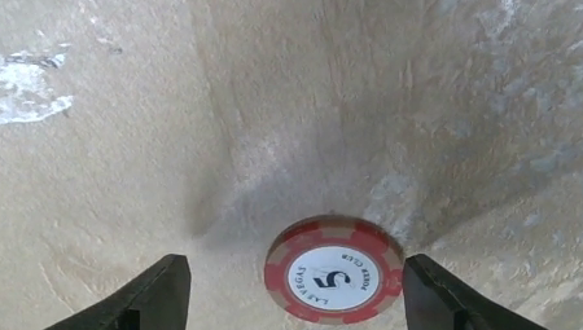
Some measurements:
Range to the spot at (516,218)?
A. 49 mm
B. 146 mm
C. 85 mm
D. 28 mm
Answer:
B.
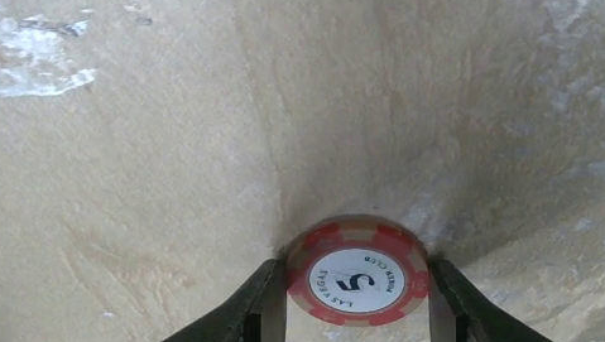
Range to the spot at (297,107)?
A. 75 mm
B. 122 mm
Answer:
B.
